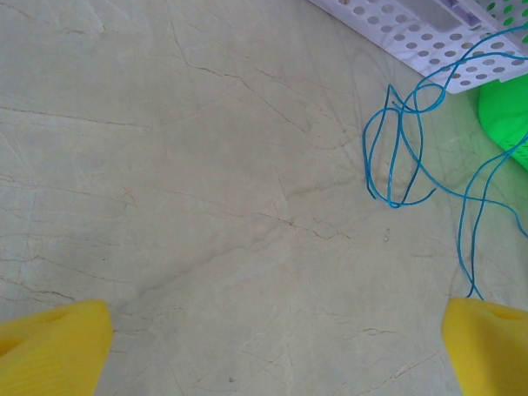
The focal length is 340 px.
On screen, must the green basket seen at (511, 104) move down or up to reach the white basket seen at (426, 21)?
Up.

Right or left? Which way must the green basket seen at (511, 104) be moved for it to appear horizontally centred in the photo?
Left.

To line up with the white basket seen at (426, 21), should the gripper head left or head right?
Right.

